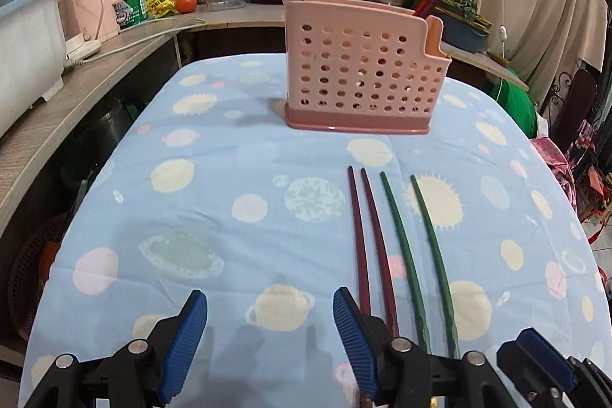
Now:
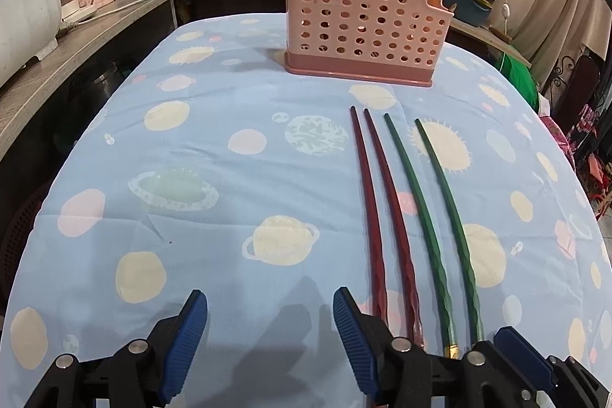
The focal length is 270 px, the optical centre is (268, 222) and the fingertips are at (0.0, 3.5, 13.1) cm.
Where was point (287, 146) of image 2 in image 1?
[287, 213]
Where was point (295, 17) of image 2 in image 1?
[295, 73]
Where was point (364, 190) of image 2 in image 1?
[358, 256]
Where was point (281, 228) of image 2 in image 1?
[280, 296]
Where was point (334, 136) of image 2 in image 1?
[332, 200]
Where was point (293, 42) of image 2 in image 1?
[293, 97]
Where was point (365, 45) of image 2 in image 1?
[364, 99]
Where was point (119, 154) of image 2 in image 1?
[128, 213]
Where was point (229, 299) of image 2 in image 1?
[232, 355]
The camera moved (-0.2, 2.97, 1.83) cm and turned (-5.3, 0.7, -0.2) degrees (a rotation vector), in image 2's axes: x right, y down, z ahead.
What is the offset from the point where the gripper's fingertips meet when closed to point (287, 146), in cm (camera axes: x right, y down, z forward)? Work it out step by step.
Same point in image 1: (287, 213)
Lens distortion: small
Without the rotation = (287, 213) rotated by (5.3, -0.7, 0.2) degrees = (284, 188)
Parallax in y = 188 - 146 = 42 px
Pixels from centre = 188 - 222 = -34 px
Depth = (focal length × move down - pixels from centre × move ahead) / parallax = (270 × 2.97 - (-34) × 1.83) / 42 = (801.9 - (-62.22)) / 42 = 864.12 / 42 = 20.6 cm
Right of the camera ≈ 1.5 cm
Down from the camera ≈ -6.0 cm
From the fingertips = (right, down, depth) - fingertips = (1.5, -6.0, 20.6) - (0.0, 3.5, 13.1) = (1.5, -9.5, 7.5) cm
Would closing now pinch that exact spot? no
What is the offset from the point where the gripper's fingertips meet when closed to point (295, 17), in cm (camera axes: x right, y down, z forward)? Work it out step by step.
Same point in image 1: (295, 73)
Lens distortion: too large to triangulate
Depth by eye ≈ 20.6 cm
Right of the camera ≈ 2.6 cm
Down from the camera ≈ -19.9 cm
From the fingertips = (right, down, depth) - fingertips = (2.6, -19.9, 20.6) - (0.0, 3.5, 13.1) = (2.6, -23.4, 7.5) cm
Would closing now pinch that exact spot? no
